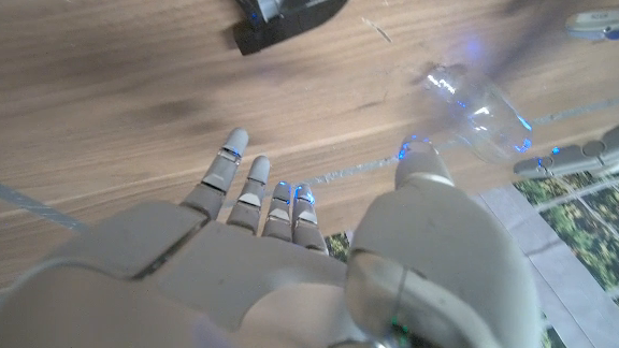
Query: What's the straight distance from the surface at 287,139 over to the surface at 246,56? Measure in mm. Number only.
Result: 100
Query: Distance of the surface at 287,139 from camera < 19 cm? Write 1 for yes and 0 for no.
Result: 0
